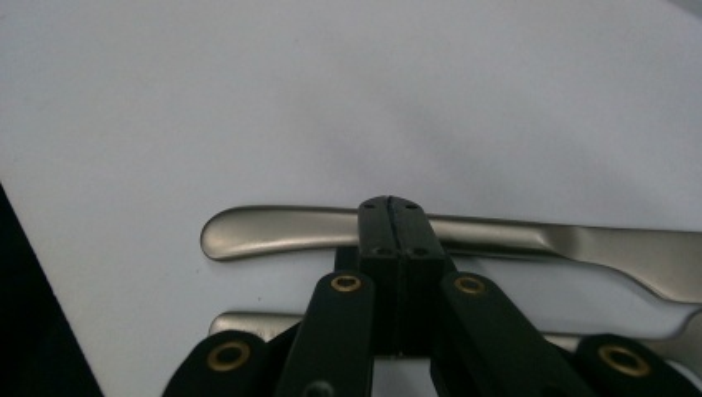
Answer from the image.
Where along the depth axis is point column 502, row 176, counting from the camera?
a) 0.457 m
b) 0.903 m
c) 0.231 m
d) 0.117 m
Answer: d
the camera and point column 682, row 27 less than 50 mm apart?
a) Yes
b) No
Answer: b
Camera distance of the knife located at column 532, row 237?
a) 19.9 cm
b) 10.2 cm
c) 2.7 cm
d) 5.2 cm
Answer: b
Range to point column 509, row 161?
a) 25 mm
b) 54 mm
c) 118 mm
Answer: c
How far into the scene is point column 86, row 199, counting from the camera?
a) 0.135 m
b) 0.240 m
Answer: a
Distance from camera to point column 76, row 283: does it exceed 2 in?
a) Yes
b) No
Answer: a
